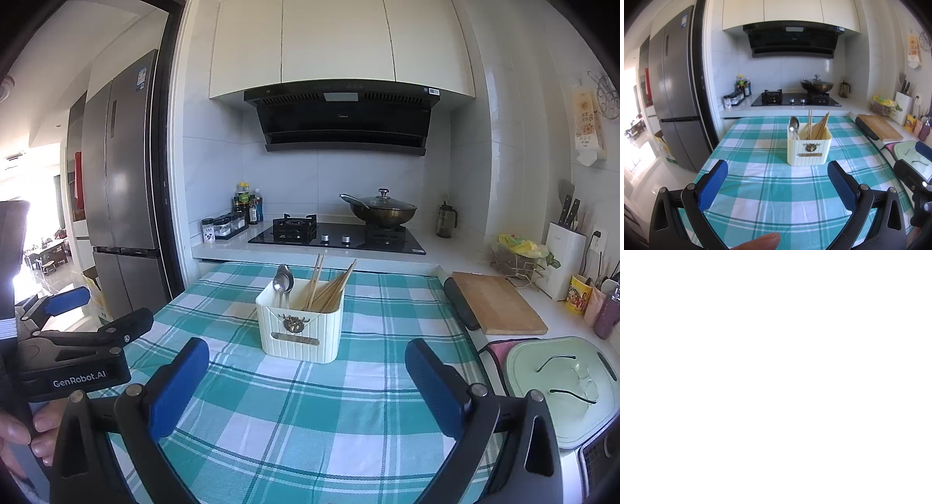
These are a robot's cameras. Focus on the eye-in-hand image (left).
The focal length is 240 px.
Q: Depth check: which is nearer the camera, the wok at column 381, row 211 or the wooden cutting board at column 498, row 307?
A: The wooden cutting board, I think.
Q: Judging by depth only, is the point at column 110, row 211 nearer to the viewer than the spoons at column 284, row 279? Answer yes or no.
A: no
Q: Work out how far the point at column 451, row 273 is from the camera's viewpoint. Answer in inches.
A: Maybe 27.7 inches.
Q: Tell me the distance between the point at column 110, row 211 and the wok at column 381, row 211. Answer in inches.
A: That's roughly 56.7 inches.
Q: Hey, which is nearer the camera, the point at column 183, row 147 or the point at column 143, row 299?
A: The nearer one is the point at column 183, row 147.
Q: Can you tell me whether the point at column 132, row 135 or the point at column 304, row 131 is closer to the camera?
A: That would be the point at column 132, row 135.
